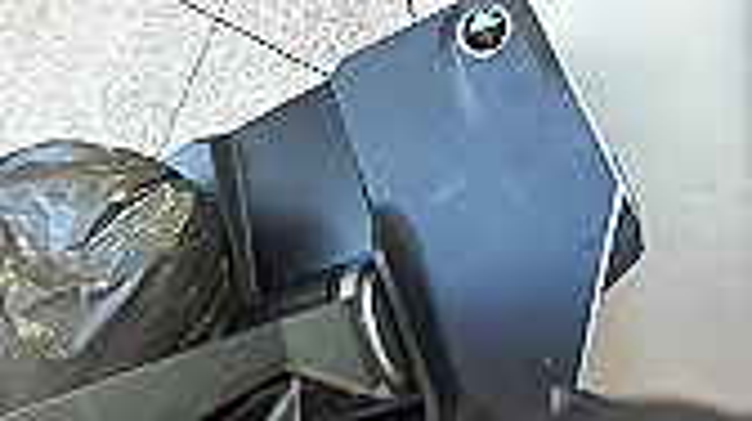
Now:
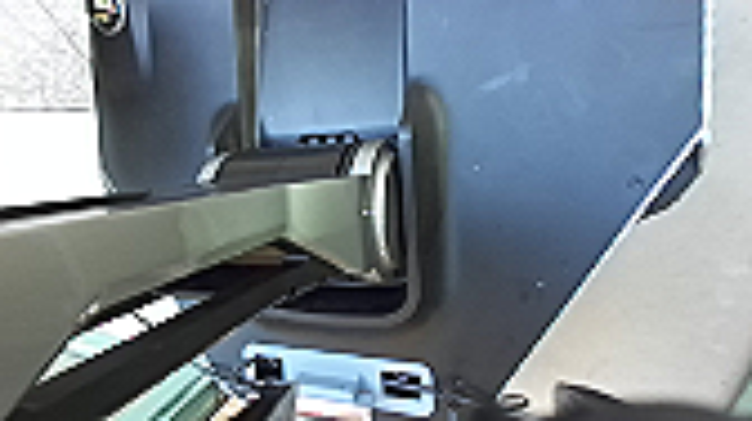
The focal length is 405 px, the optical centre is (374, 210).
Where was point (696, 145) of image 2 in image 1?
[622, 199]
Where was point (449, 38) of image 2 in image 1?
[395, 169]
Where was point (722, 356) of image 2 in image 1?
out of view
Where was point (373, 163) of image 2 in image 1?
[357, 284]
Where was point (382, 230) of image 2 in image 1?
[380, 344]
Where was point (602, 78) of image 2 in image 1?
[525, 167]
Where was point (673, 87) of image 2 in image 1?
[582, 159]
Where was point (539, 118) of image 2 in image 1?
[488, 211]
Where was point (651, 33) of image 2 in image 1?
[548, 125]
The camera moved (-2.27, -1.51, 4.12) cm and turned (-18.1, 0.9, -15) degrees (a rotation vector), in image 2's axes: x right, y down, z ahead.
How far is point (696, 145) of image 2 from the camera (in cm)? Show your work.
Match in image 1: (622, 199)
Lens distortion: small
With the camera's turn undone = (622, 199) rotated by (18.1, -0.9, 15) degrees = (633, 135)
Parallax in x = 633 − 696 = -63 px
Pixels from centre = 633 − 374 = 259 px
Depth = (focal length × move right − pixels from centre × move ahead) / parallax = (405 × (-2.27) − 259 × 4.12) / (-63) = (-919.35 − 1067.08) / (-63) = -1986.43 / (-63) = 31.5 cm
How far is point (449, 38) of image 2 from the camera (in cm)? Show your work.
Match in image 1: (395, 169)
Lens distortion: small
With the camera's turn undone = (395, 169) rotated by (18.1, -0.9, 15) degrees = (419, 39)
Parallax in x = 419 − 449 = -30 px
Pixels from centre = 419 − 374 = 45 px
Depth = (focal length × move right − pixels from centre × move ahead) / parallax = (405 × (-2.27) − 45 × 4.12) / (-30) = (-919.35 − 185.4) / (-30) = -1104.75 / (-30) = 36.8 cm
